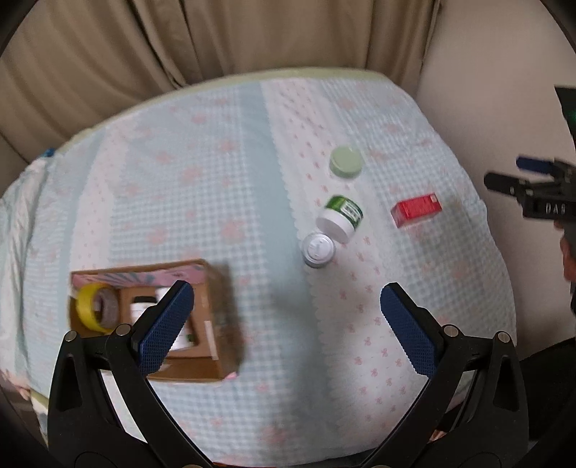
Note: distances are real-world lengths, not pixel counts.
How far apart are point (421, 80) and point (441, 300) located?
85.0 cm

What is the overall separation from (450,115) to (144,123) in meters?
1.053

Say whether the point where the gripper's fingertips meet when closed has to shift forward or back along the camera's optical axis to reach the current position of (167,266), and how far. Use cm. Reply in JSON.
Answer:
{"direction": "forward", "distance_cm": 15.3}

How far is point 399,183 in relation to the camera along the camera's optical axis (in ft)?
1.462

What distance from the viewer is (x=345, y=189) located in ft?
1.449

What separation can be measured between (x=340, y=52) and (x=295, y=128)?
0.456 m

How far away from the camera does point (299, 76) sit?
623 mm

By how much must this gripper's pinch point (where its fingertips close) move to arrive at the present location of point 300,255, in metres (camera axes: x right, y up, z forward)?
(0.020, -0.025, 0.258)

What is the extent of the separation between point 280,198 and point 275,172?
0.062 m

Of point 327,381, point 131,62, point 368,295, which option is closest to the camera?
point 327,381

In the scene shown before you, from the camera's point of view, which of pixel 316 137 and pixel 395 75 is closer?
pixel 316 137

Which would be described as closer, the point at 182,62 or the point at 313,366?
the point at 313,366

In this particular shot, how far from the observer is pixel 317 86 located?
23.29 inches

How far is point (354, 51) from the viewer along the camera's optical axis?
2.105 feet

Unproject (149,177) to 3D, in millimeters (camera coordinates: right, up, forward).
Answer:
(-342, 107, 461)

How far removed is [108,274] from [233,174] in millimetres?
325

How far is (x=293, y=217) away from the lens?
0.419 m

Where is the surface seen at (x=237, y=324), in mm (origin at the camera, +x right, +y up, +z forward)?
(-85, -171, 333)

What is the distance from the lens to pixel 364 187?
44.3 cm

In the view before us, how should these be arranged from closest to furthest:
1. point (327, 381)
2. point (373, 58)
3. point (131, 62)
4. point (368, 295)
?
point (327, 381) < point (368, 295) < point (131, 62) < point (373, 58)

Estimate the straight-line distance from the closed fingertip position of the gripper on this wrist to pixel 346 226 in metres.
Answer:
0.239

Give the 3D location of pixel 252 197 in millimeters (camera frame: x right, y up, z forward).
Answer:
(-71, 47, 437)

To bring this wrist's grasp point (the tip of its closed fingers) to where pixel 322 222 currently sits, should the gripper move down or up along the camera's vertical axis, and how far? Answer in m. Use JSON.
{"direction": "up", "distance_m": 0.033}

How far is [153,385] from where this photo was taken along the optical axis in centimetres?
26.5

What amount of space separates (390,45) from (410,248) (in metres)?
0.817

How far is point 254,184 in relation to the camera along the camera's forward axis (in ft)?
1.473

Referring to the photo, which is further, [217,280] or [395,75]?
[395,75]
